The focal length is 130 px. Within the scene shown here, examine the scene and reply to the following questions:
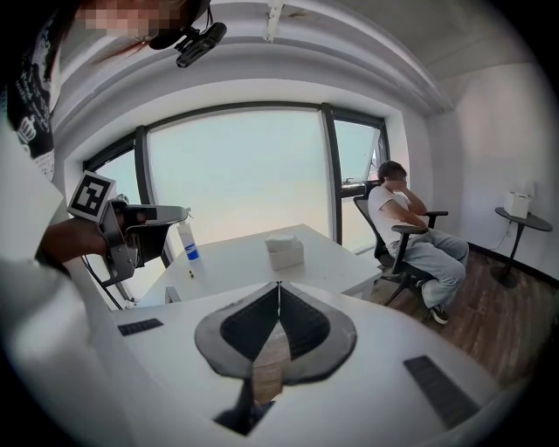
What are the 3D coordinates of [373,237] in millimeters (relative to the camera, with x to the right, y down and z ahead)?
(1247, 235, 1548)

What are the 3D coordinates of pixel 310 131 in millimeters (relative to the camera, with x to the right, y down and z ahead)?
(283, -829, 1080)

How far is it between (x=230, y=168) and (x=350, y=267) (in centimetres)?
105.6

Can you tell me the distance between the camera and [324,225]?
1.308 metres

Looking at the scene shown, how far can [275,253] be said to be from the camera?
0.417 m

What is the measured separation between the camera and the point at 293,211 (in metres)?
1.200

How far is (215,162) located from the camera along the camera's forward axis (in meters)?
0.962

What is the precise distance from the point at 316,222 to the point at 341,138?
987 millimetres

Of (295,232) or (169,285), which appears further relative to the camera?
(295,232)

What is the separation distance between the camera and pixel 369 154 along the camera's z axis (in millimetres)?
1431

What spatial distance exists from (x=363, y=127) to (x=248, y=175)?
4.889ft

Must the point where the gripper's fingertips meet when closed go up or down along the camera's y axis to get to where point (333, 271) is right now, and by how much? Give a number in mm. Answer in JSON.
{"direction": "down", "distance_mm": 104}

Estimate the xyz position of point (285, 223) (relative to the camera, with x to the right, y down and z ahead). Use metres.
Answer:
(0.047, 0.033, 1.206)

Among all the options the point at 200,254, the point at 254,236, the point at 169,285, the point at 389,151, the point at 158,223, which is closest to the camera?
the point at 158,223

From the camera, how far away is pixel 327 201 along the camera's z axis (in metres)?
1.248

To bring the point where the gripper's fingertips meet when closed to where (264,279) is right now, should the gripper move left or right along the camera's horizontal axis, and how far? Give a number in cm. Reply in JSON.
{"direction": "left", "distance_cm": 4.2}

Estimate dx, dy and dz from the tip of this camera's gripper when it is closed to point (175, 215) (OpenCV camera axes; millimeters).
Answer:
(-173, -62, 88)

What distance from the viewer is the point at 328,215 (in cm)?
127.9

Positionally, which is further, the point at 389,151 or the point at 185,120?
the point at 389,151

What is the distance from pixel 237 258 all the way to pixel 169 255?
36.24 inches

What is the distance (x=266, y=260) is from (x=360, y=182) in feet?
5.457

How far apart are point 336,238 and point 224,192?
113.2 cm

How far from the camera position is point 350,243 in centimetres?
145.5

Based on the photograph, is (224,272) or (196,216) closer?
(224,272)

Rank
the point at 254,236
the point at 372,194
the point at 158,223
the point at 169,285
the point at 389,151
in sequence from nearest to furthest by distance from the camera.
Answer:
1. the point at 158,223
2. the point at 169,285
3. the point at 254,236
4. the point at 372,194
5. the point at 389,151

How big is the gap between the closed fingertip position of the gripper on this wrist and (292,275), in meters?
0.313

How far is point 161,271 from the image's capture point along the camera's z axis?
0.970 m
